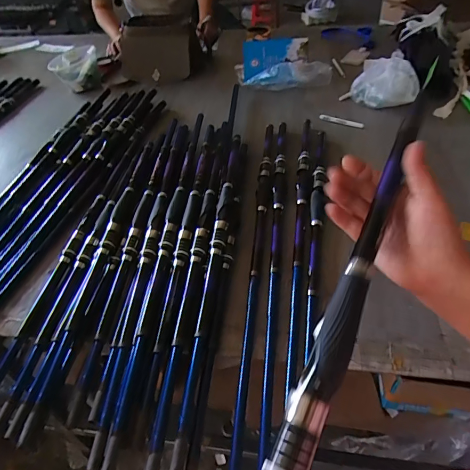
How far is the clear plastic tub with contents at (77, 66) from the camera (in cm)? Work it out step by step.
Endpoints: (47, 67), (95, 51)
Physical size ≈ 17.4 cm
Apparent size = √((95 − 47)² + (67 − 51)²) = 51 px
Focal length ≈ 380 px
Distance = focal length × physical size / apparent size = 380 × 17.4 / 51 = 129.6 cm
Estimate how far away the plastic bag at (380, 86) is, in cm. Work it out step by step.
Endpoints: (350, 88), (420, 88)
Physical size ≈ 19.8 cm
Apparent size = 420 − 350 = 70 px
Distance = focal length × physical size / apparent size = 380 × 19.8 / 70 = 107.5 cm
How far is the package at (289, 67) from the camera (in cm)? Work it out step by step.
Endpoints: (237, 74), (331, 67)
Physical size ≈ 29.7 cm
Apparent size = √((331 − 237)² + (74 − 67)²) = 94 px
Distance = focal length × physical size / apparent size = 380 × 29.7 / 94 = 120.1 cm
